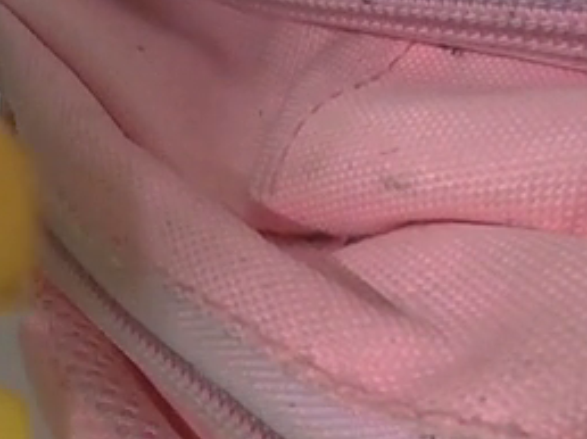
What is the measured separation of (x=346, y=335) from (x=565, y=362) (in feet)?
0.069

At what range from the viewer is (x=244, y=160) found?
0.359ft

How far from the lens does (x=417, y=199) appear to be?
95 mm

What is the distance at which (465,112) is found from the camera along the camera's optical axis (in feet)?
0.315

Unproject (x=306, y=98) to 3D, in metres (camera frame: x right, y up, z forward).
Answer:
(0.002, 0.014, 0.110)

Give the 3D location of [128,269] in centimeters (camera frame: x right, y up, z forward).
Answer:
(-1.8, -0.6, 9.9)

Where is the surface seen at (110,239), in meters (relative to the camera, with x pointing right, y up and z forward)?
(-0.020, -0.003, 0.102)

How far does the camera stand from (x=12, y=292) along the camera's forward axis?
0.221 feet

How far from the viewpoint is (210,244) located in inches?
3.70

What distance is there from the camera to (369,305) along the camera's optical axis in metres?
0.087

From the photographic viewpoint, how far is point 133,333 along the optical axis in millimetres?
102

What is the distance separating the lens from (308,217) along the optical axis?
0.334 feet

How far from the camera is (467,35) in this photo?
0.101 meters
